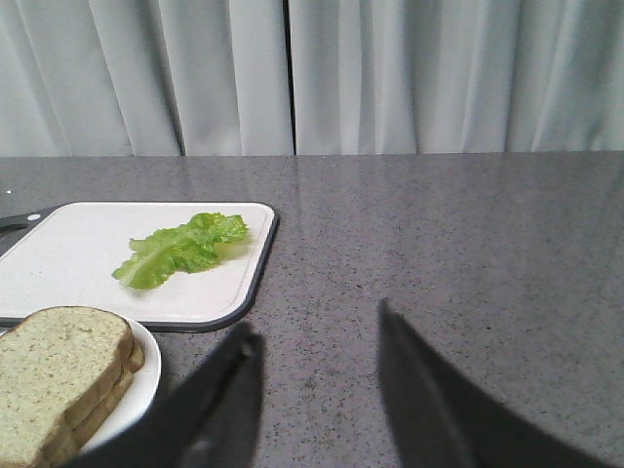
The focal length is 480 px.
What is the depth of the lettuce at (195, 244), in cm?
50.7
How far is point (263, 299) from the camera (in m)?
0.477
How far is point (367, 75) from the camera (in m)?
0.739
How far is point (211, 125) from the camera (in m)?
0.803
